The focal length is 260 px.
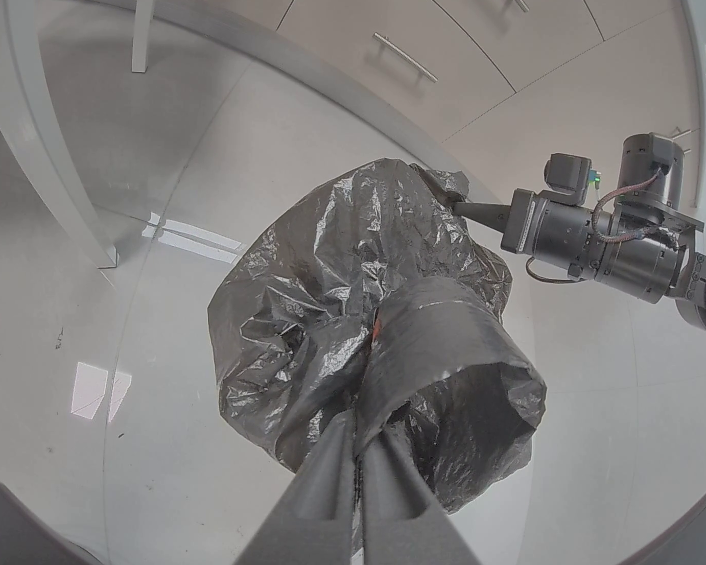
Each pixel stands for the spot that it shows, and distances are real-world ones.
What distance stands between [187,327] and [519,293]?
1.115 m

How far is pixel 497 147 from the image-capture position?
0.578 meters

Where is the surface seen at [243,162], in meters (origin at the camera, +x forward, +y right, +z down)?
(0.410, -0.189, -0.207)

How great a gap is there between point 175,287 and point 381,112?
604 mm

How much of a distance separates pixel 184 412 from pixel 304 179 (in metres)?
0.431

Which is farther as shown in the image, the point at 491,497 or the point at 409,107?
the point at 491,497

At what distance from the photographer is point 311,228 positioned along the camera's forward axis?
13.6 cm

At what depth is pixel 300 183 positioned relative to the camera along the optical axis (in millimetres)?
470

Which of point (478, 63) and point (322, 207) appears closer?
point (322, 207)

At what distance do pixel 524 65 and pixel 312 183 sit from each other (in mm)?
492

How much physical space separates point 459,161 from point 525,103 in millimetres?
235

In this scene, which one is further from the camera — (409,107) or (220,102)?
(409,107)

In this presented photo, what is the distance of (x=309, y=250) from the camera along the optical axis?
131mm

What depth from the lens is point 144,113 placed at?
0.318 meters

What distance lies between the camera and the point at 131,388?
248mm

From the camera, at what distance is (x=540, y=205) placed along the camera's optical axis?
186 millimetres

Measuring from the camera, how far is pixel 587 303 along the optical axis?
80.8 centimetres

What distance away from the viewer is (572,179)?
0.172 metres

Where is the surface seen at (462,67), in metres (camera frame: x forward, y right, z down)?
(0.407, 0.218, -0.425)

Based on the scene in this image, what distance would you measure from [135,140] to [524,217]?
52.2 centimetres

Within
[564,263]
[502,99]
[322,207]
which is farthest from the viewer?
[502,99]

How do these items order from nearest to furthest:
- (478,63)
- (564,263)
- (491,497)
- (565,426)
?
(564,263)
(478,63)
(491,497)
(565,426)

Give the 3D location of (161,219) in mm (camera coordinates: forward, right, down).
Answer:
(316, -271, -88)
